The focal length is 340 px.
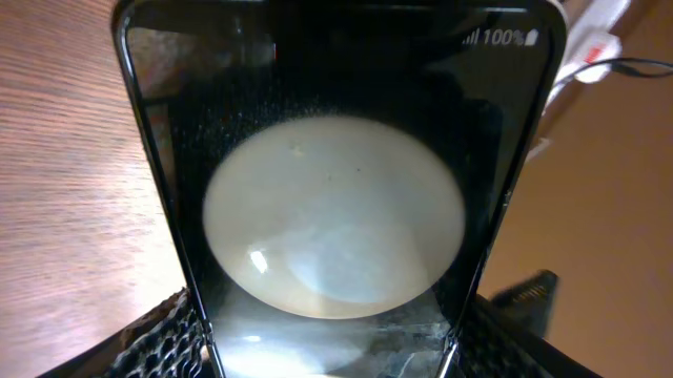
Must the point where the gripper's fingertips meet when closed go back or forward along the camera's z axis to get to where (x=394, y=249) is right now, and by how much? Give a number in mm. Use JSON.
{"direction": "back", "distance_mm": 17}

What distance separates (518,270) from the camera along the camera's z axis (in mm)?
800

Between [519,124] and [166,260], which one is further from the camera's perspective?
[166,260]

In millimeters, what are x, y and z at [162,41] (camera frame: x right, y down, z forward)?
(-29, -25, 57)

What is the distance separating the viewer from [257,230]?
76 mm

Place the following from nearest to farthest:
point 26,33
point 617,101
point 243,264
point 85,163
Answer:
1. point 243,264
2. point 26,33
3. point 85,163
4. point 617,101

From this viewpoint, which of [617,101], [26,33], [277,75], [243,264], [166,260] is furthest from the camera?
[617,101]

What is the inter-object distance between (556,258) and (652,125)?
1.066 feet

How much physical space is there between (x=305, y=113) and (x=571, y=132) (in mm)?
879

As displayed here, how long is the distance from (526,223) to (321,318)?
0.837m

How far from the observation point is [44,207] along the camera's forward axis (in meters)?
0.136

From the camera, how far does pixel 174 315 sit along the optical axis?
0.076 metres

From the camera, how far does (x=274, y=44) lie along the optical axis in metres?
0.057

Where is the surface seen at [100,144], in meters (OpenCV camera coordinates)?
(-0.094, -0.018, 0.135)

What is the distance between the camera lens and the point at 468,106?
0.062 meters

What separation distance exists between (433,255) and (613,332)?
33.87 inches

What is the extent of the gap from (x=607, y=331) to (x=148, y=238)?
0.874 meters

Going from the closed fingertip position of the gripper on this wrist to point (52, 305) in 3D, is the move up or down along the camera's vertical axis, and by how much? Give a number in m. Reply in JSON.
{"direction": "down", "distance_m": 0.024}

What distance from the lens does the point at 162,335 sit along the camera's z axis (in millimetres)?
71

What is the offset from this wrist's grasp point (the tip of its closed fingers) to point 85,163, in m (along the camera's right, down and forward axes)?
(-0.100, -0.044, 0.041)

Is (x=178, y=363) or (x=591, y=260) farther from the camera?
(x=591, y=260)

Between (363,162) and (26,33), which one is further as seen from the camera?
(26,33)

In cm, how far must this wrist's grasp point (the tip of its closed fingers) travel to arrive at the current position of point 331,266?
2.1

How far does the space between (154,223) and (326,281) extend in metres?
0.133

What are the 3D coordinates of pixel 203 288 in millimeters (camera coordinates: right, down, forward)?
(-34, 25, 86)

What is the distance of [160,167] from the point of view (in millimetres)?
69

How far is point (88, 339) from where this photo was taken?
0.653ft
